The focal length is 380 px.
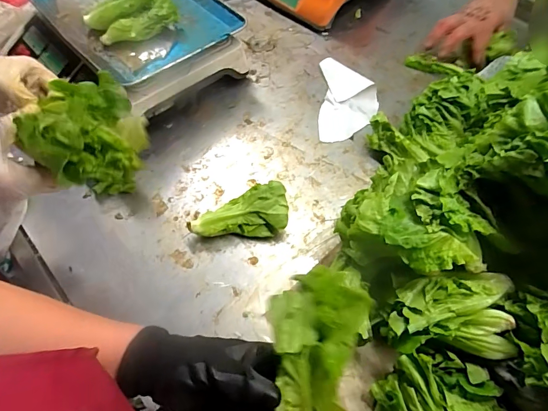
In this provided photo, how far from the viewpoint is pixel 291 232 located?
1.751 feet

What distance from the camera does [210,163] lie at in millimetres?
596

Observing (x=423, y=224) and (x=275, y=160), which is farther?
(x=275, y=160)

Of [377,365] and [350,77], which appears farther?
[350,77]

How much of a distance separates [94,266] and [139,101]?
243mm

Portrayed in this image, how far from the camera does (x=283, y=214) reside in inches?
20.11

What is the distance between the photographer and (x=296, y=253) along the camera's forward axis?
51.8cm

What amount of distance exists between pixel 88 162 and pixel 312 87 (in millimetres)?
447

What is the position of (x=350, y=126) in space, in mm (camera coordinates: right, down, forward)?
(128, -132, 637)

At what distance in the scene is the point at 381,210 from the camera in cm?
42.3

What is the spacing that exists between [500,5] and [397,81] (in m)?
0.20

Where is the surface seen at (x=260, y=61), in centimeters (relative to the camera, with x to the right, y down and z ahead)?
(-2.5, -27.3, 72.1)

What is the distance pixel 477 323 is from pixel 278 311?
214 millimetres

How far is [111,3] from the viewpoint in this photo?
0.59 metres

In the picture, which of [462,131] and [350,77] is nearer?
[462,131]

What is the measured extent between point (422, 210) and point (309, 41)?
0.49 meters

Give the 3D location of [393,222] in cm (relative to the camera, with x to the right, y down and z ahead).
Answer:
(13.0, 1.8, 41.1)

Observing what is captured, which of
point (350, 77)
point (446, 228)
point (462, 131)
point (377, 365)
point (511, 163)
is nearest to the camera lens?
point (511, 163)

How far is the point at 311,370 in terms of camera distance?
1.036ft

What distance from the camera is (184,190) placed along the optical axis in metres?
0.57

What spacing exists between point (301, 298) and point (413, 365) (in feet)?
0.48

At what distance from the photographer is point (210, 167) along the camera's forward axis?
0.59 meters

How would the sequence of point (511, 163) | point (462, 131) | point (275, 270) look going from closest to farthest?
point (511, 163) < point (275, 270) < point (462, 131)
